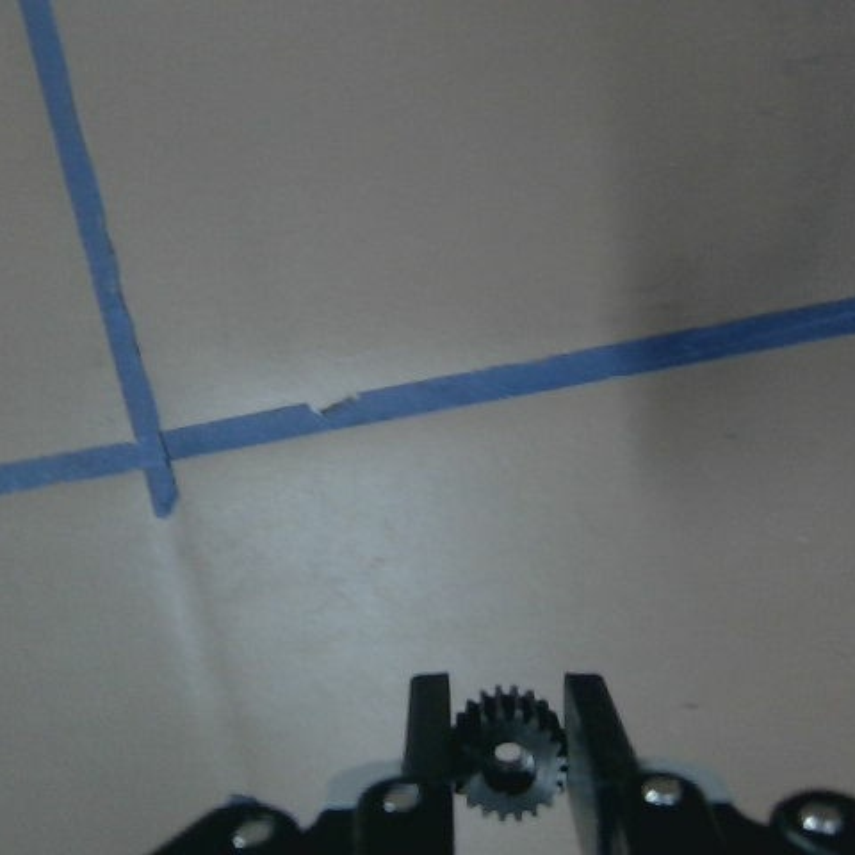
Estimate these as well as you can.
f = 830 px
I'm about to grab the small dark toothed bearing gear at pixel 506,731. How wide is it? I need it in centimeters. Number only. 1.7
